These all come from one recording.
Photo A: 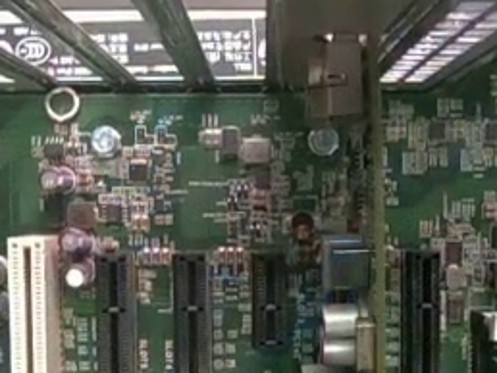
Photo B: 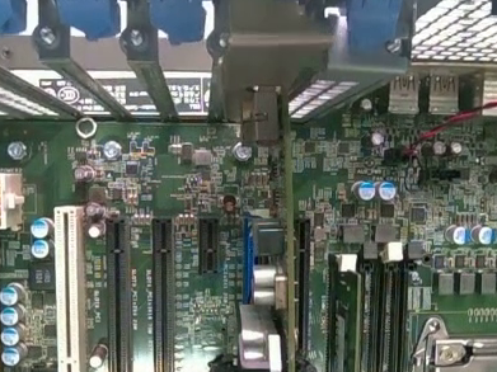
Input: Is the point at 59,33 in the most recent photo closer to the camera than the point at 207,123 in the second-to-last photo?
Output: yes
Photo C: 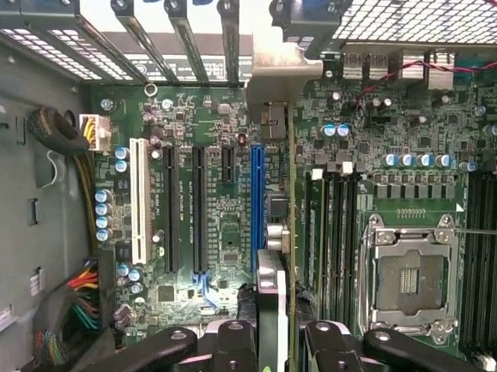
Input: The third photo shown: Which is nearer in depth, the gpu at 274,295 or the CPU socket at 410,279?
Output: the gpu
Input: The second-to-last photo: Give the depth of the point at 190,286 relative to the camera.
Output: 22.8 cm
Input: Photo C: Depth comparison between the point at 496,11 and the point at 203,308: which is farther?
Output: the point at 203,308
